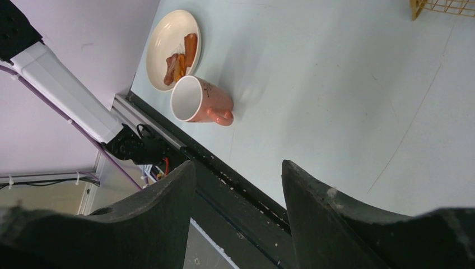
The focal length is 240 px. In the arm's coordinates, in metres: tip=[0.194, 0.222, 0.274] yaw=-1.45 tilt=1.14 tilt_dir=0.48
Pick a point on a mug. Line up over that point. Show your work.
Mug: pixel (201, 103)
Going straight down, the gripper lands at: (346, 165)
Offset right in the image ~ -0.193 m
Offset up in the image ~ 0.101 m
Image right, in the arm's axes = (cos(yaw), sin(yaw)) = (cos(-1.45), sin(-1.45)) = (0.121, -0.993)
Image up, in the arm's axes = (-sin(yaw), cos(yaw)) = (0.993, 0.121)
Move = offset right * image right + offset up * image up = -0.193 * (0.121, -0.993) + 0.101 * (0.993, 0.121) = (0.077, 0.204) m
Target = tip + move = (0.194, 0.222) + (0.077, 0.204) = (0.271, 0.426) m
Distance to move = sqrt(0.077**2 + 0.204**2) = 0.218 m
Already lined up (within 0.02 m)? 0.218 >= 0.02, so no
